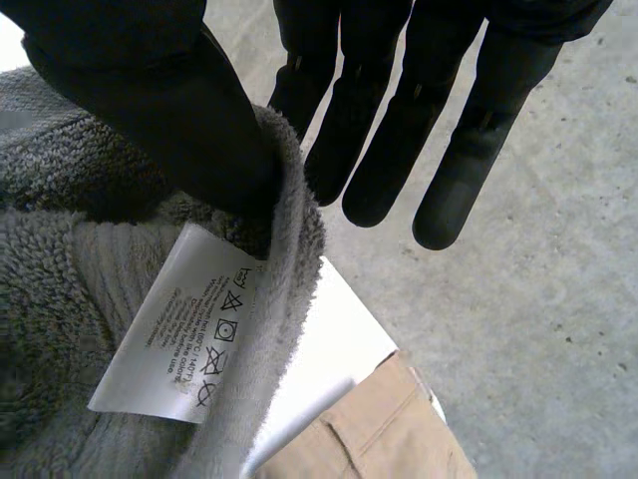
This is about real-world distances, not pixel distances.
Q1. Length of the straight line joining pixel [363, 446] and pixel [591, 206]?
A1. 43.3 cm

Q2. which of pixel [475, 363] and pixel [578, 55] does the camera see from farther away
A2. pixel [475, 363]

Q3. Let me know the depth of pixel [363, 446].
A3. 27.7 cm

Q4. How far apart are pixel [578, 55] and pixel [528, 387] in real space, point to point?
A4. 45.3 cm

Q5. In this picture, how far from the camera is pixel [591, 206]?
A5. 49.9 cm

